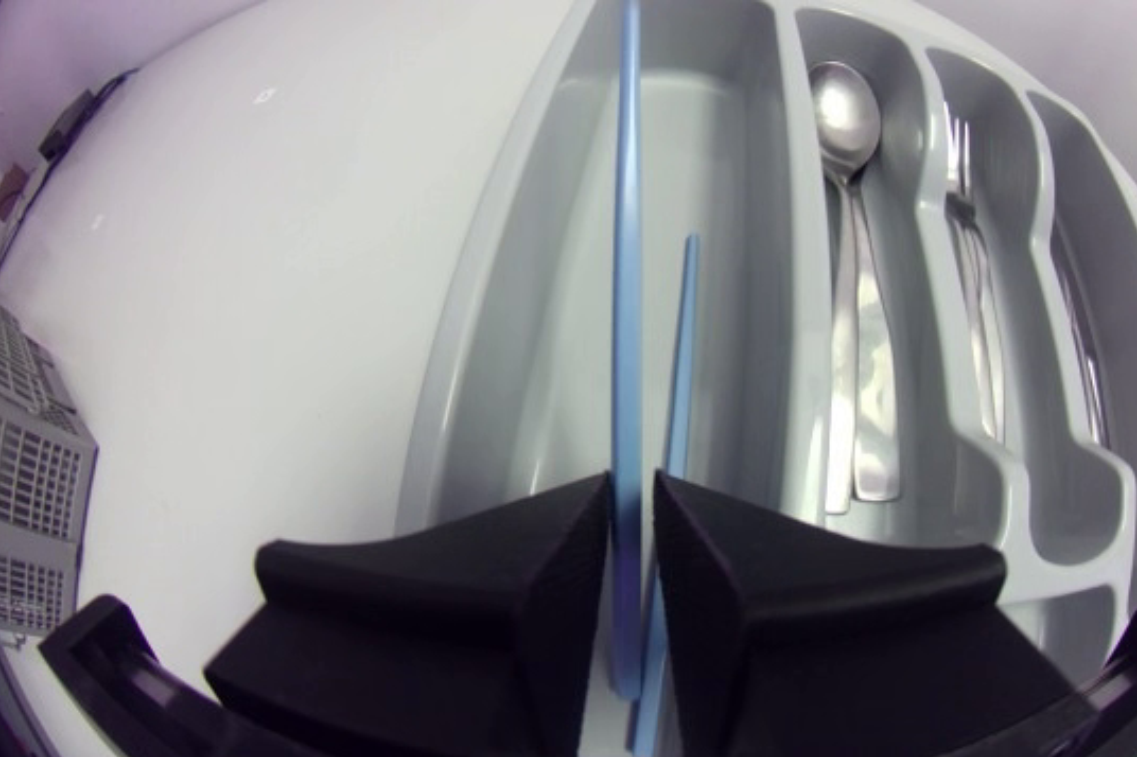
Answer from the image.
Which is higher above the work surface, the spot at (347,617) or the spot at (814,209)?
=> the spot at (347,617)
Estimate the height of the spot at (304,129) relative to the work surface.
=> 0mm
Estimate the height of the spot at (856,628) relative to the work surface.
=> 101mm
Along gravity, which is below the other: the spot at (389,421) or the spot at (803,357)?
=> the spot at (389,421)
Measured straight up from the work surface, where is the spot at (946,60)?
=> 53mm
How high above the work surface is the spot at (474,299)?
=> 52mm
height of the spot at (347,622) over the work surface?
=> 100mm
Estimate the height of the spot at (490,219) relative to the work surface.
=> 53mm
